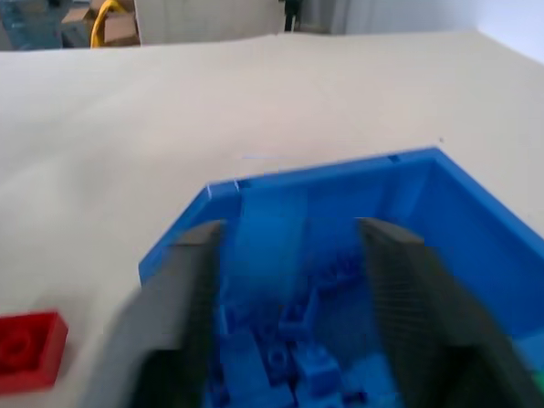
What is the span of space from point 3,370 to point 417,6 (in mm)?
994

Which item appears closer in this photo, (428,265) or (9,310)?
(428,265)

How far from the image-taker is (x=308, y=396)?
0.161m

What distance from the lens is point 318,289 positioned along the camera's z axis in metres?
0.210

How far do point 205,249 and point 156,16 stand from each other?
38.96 inches

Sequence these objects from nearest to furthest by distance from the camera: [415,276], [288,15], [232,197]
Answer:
[415,276]
[232,197]
[288,15]

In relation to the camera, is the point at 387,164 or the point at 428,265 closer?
the point at 428,265

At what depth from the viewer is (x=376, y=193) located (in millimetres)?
215

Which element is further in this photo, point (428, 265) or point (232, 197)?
point (232, 197)

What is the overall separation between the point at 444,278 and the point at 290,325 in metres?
0.127

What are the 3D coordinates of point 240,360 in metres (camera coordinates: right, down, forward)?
(-0.015, 0.072, 0.167)

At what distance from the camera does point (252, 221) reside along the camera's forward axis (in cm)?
19.0

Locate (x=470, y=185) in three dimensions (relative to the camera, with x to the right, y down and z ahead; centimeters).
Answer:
(10.8, -1.0, 19.4)

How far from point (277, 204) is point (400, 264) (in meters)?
0.118

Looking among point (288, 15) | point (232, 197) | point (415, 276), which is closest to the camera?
point (415, 276)

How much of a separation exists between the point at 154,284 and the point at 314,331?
14.3 cm

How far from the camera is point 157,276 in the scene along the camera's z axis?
0.235 feet

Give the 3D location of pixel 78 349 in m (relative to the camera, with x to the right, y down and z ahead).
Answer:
(-0.104, 0.078, 0.192)

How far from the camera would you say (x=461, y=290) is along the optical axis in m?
0.069

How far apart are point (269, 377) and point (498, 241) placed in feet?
0.426

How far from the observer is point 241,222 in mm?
188

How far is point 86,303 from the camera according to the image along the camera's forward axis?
0.212 meters

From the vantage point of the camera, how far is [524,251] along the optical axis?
0.165 m
